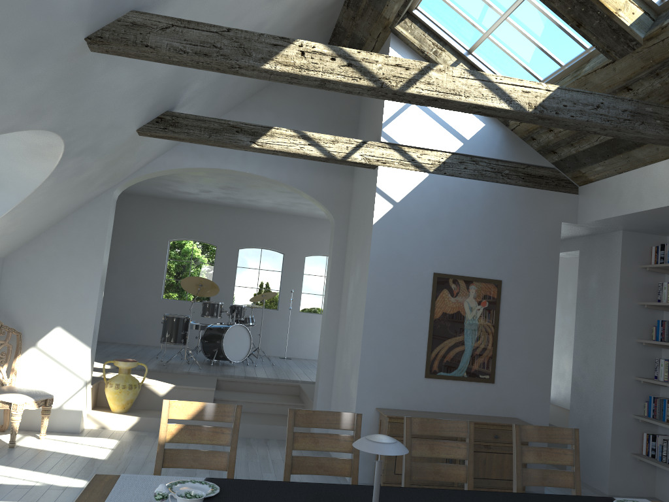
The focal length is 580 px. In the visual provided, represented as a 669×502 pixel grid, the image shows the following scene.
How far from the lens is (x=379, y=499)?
2.81m

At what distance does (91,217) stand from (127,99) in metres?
2.28

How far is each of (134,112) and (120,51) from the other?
146 cm

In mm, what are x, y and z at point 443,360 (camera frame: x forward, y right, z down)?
(5777, 1091, 1091)

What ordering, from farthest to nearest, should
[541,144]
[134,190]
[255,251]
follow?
[255,251], [134,190], [541,144]

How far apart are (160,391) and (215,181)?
3.60m

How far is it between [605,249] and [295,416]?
4523 mm

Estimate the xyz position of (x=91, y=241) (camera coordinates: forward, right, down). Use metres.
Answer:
(6.48, -2.72, -0.11)

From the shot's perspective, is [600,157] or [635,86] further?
[600,157]

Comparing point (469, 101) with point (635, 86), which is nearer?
point (469, 101)

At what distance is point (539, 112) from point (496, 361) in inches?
111

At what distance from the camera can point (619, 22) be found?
4056 millimetres

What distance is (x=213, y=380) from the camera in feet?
25.9

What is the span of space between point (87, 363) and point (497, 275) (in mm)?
4519

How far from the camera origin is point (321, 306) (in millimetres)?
12183

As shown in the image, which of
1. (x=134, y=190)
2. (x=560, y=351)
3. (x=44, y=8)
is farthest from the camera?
(x=134, y=190)

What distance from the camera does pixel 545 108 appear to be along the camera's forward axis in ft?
13.2

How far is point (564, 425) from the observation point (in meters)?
7.17

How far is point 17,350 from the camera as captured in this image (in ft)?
20.3

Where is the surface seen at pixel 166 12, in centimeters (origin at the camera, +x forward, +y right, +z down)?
(385, -112, -158)

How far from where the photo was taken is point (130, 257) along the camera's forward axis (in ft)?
37.7

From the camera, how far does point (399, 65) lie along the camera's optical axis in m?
3.84

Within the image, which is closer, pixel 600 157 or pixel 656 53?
pixel 656 53
